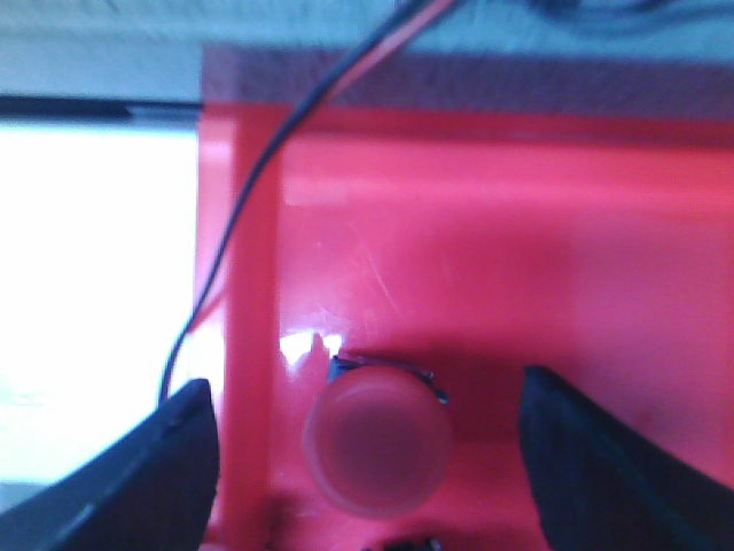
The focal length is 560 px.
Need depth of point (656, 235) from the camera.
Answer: 205 mm
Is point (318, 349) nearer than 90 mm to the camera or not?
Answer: no
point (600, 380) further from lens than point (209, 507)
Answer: yes
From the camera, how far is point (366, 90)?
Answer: 160 mm
